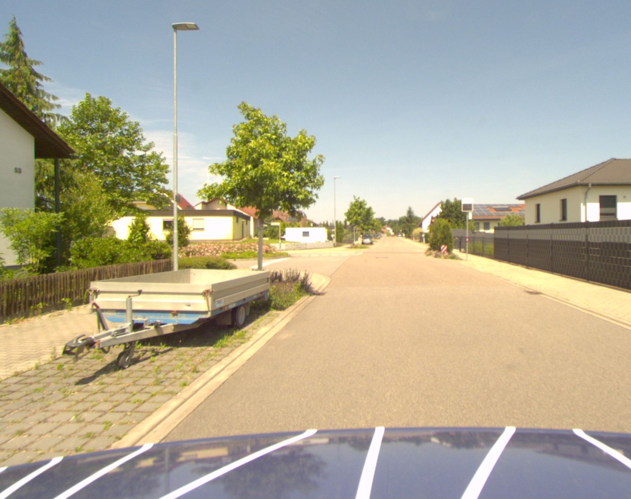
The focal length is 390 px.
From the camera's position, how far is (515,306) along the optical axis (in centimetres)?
860

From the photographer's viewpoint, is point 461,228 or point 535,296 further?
point 461,228

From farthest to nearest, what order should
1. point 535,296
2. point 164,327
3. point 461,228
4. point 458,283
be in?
point 461,228
point 458,283
point 535,296
point 164,327

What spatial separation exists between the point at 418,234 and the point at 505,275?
64196mm

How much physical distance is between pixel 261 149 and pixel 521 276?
11.2m

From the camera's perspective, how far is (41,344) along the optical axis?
6.73 metres

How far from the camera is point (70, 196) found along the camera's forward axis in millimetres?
15157

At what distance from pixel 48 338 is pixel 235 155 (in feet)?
15.7

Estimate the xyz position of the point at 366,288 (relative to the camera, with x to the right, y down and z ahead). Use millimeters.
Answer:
(1662, 1182, 11688)

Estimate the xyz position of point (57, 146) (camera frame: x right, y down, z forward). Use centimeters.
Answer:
(-684, -285, 1186)

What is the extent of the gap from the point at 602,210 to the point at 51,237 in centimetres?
2462

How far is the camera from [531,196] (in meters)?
27.7

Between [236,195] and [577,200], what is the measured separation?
67.5ft

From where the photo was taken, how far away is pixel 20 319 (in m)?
7.82

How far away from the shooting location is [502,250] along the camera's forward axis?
757 inches

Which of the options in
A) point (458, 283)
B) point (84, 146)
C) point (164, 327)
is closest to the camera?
point (164, 327)

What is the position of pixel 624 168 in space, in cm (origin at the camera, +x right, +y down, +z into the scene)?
(2022, -523, 2191)

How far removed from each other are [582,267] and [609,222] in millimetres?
12652

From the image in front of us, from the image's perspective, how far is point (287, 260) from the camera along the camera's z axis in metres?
23.7

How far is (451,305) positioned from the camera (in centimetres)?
879

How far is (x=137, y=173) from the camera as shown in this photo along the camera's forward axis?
30237 millimetres

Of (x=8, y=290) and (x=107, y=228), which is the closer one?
(x=8, y=290)

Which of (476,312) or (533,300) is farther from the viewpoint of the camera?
(533,300)
